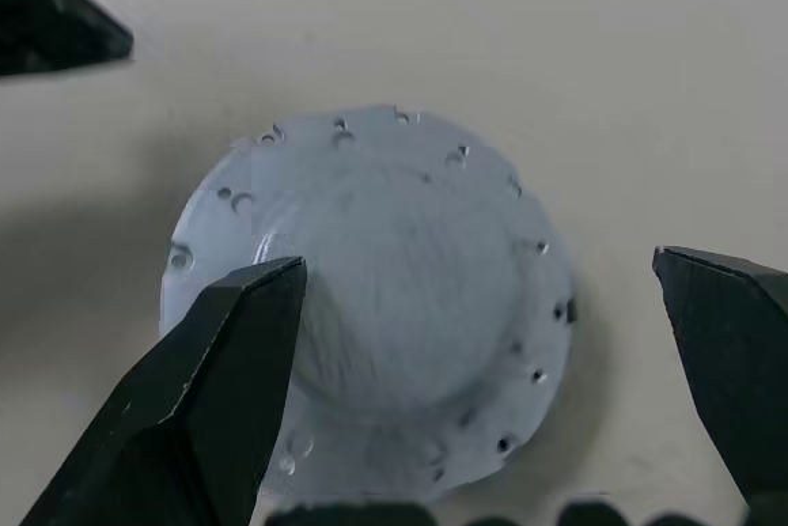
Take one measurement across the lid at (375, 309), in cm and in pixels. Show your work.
Actual size ≈ 8.0 cm
Opposite edges: (262, 135), (485, 477)
Size in pixels = sqrt((485 - 262)^2 + (477 - 135)^2) = 408 px
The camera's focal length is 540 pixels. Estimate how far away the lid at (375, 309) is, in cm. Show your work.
Distance from the camera = focal length * actual size / size in pixels = 540 * 8.0 / 408 = 10.6 cm
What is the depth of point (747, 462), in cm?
7.6
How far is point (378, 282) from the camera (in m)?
0.103
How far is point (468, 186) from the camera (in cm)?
11.1
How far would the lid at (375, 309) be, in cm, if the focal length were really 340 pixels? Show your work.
Distance from the camera = focal length * actual size / size in pixels = 340 * 8.0 / 408 = 6.7 cm
